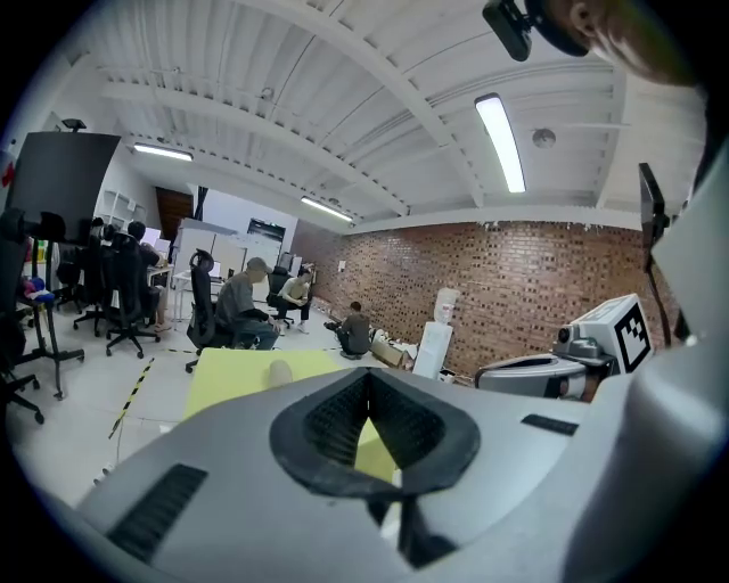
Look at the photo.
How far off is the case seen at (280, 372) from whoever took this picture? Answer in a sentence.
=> I'd say 1.8 ft.
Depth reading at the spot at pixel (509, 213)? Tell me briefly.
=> Looks like 6.1 ft.
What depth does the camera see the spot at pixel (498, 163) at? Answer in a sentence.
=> The depth is 4.9 ft.
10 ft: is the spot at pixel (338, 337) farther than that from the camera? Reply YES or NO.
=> NO.
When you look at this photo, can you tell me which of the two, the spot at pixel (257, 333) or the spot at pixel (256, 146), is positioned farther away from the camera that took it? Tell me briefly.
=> The spot at pixel (256, 146).
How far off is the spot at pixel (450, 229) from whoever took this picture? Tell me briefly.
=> Depth: 8.4 ft.
